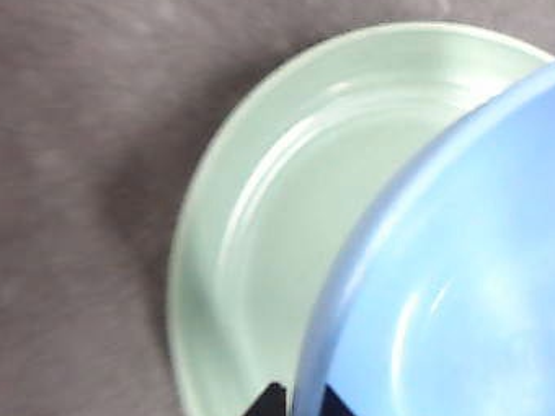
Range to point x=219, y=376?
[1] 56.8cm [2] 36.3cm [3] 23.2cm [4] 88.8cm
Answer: 3
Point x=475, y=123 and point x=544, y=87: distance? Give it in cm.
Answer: 1.3cm
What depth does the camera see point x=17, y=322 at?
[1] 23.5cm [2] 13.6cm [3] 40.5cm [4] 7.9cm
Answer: 1
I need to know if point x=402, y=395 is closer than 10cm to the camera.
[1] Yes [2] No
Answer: 2
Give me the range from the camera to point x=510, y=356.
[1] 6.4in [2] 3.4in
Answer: 1
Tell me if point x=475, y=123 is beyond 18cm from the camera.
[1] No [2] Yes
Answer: 1
